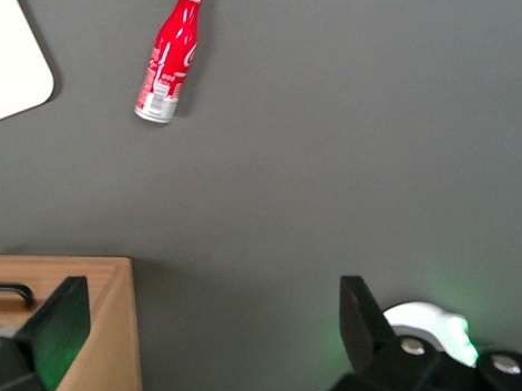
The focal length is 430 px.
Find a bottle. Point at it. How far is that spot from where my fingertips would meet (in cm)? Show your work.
Where the fingertips would meet: at (210, 284), depth ≈ 15.5 cm
Bottle: at (176, 42), depth ≈ 54.7 cm
Forward = object depth − fingertip depth = 54.7 − 15.5 = 39.2 cm
Right of the fingertips ≈ -6.7 cm
Down from the fingertips ≈ -17.6 cm
Distance = √(forward² + right² + down²) = √(39.2² + (-6.7)² + (-17.6)²) = 43.5 cm
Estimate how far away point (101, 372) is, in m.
0.533
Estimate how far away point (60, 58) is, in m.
0.591
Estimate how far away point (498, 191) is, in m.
0.654
